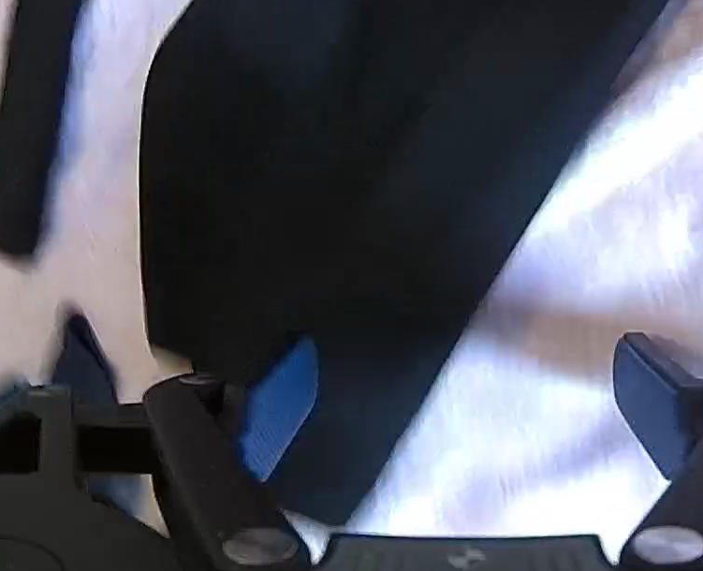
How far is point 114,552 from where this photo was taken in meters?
0.064

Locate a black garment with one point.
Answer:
[385, 2]

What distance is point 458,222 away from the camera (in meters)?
0.190

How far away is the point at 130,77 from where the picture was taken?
1.178 feet

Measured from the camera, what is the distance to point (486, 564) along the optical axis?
0.060 metres

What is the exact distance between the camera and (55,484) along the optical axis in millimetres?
74

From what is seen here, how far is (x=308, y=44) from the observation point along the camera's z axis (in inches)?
8.53
